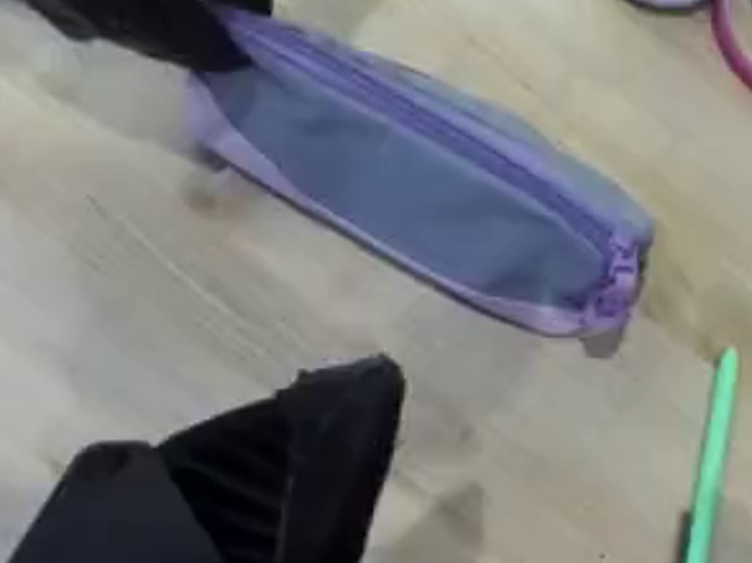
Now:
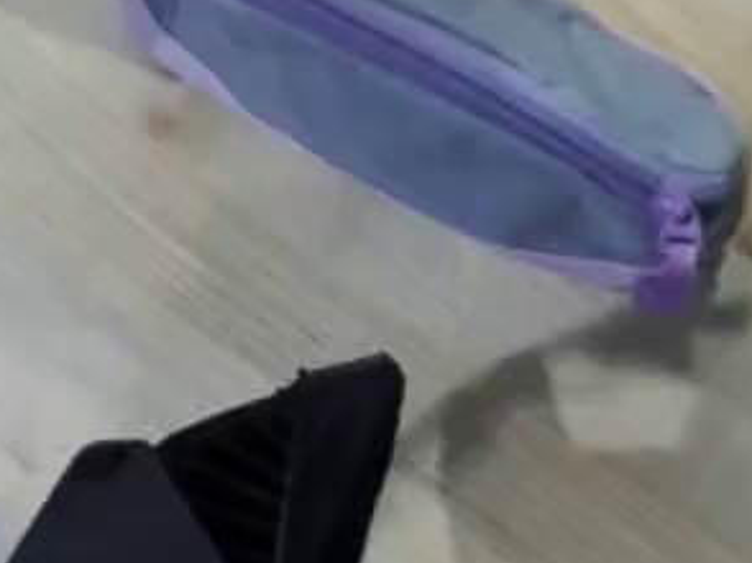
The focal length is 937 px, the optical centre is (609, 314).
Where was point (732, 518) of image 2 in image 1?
[640, 508]
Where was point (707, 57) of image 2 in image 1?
[615, 179]
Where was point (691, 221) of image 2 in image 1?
[632, 257]
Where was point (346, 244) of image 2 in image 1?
[346, 296]
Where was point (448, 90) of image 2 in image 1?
[476, 160]
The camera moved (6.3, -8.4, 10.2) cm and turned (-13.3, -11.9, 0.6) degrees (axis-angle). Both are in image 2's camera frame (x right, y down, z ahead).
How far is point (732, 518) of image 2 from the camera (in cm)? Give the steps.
Same point in image 1: (640, 508)
Lens distortion: small
With the camera's turn undone = (640, 508) rotated by (13.3, 11.9, -0.6) degrees = (838, 288)
Parallax in y = 288 − 518 = -230 px
Pixels from centre = 288 − 314 = -26 px
Depth = (focal length × move down − pixels from centre × move ahead) / parallax = (937 × (-8.4) − (-26) × 10.2) / (-230) = (-7870.8 − (-265.2)) / (-230) = -7605.6 / (-230) = 33.1 cm
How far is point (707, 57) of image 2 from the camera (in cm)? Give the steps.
Same point in image 1: (615, 179)
Lens distortion: small
With the camera's turn undone = (615, 179) rotated by (13.3, 11.9, -0.6) degrees = (818, -63)
Parallax in y = -63 − 57 = -120 px
Pixels from centre = -63 − 314 = -377 px
Depth = (focal length × move down − pixels from centre × move ahead) / parallax = (937 × (-8.4) − (-377) × 10.2) / (-120) = (-7870.8 − (-3845.4)) / (-120) = -4025.4 / (-120) = 33.5 cm
